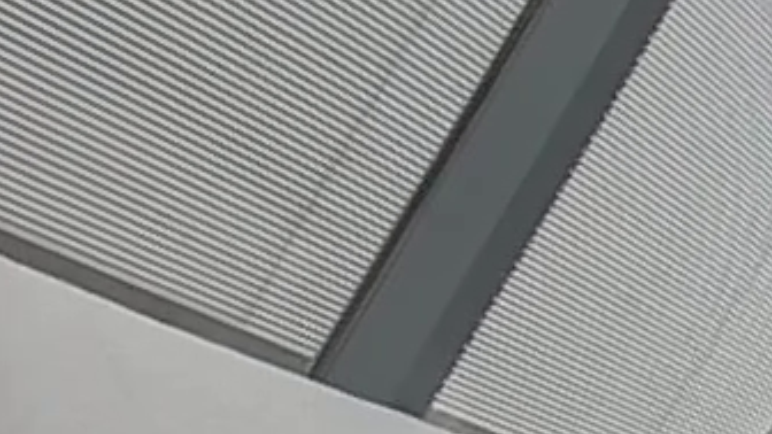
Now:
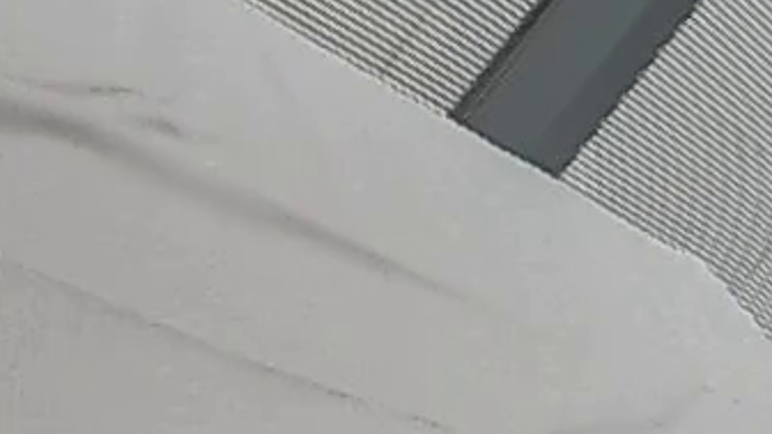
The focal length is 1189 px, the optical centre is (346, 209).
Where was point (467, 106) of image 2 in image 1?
[337, 339]
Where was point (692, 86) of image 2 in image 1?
[567, 270]
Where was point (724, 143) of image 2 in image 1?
[608, 318]
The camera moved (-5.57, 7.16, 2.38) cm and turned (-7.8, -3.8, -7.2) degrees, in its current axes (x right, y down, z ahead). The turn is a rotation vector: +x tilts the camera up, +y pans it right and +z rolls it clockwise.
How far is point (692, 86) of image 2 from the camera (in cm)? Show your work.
Same point in image 1: (567, 270)
Lens distortion: too large to triangulate
Depth ≈ 151.7 cm
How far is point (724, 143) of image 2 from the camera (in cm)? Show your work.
Same point in image 1: (608, 318)
Lens distortion: too large to triangulate
Depth ≈ 158.6 cm
